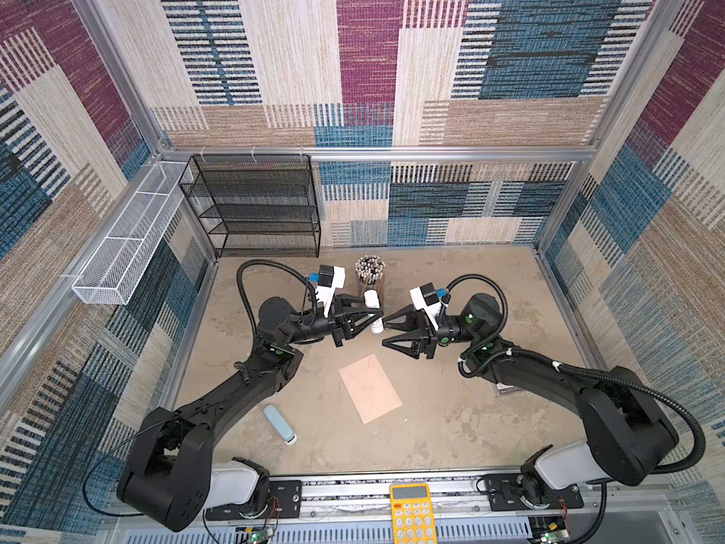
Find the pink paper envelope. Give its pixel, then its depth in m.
(368, 384), 0.913 m
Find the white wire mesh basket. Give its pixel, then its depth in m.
(153, 202), 0.872 m
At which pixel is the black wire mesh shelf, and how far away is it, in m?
(248, 206), 1.114 m
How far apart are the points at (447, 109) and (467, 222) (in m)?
0.419
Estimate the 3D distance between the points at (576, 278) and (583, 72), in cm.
56.6
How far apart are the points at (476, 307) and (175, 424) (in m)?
0.508
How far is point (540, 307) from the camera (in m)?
1.075
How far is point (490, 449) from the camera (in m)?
0.813
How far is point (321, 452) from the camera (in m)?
0.812
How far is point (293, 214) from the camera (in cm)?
114.7
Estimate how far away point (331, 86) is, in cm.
83.2
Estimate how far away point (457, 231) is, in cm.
122.6
